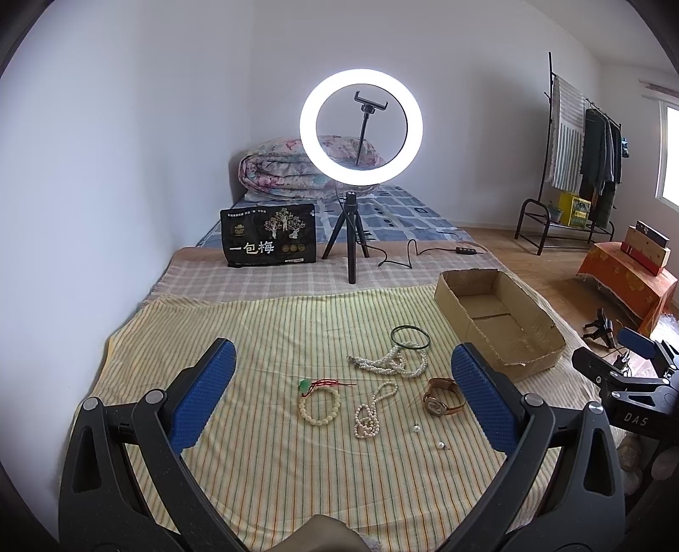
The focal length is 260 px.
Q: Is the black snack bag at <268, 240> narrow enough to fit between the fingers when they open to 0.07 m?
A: no
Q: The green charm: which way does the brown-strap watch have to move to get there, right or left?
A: left
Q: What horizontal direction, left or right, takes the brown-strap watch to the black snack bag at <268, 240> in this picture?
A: left
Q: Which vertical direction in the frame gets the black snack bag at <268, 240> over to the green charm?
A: down
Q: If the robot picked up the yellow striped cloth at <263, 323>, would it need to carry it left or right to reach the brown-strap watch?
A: right
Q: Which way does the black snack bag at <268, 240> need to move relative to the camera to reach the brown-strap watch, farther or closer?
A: closer
